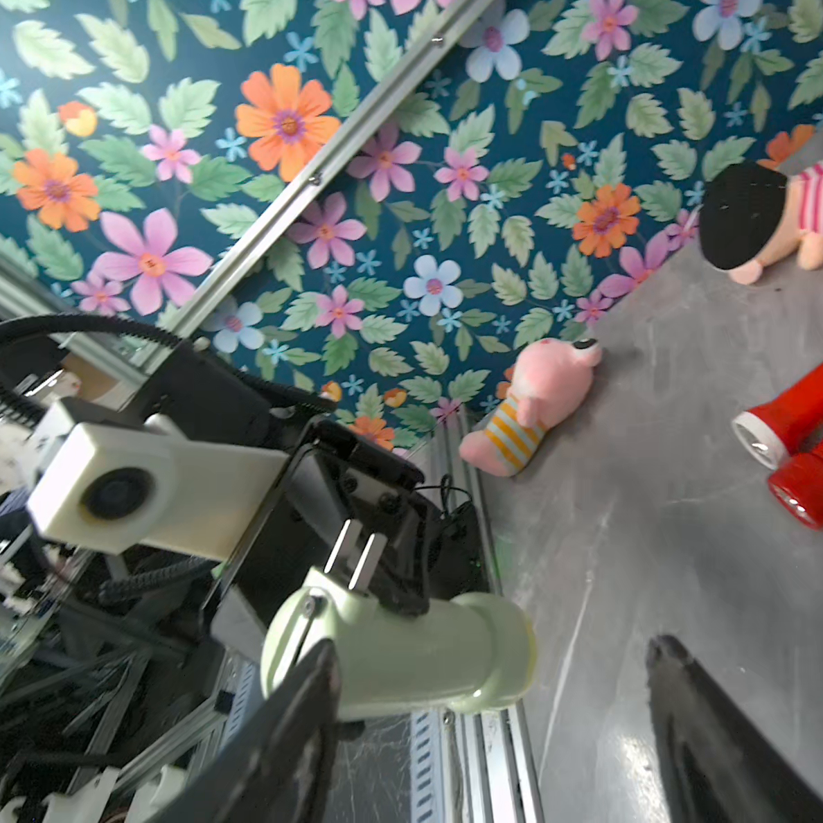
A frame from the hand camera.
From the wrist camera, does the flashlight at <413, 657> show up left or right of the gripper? left
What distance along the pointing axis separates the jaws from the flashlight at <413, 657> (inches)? 1.7 in
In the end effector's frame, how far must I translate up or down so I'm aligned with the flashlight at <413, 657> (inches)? 2.3 in down
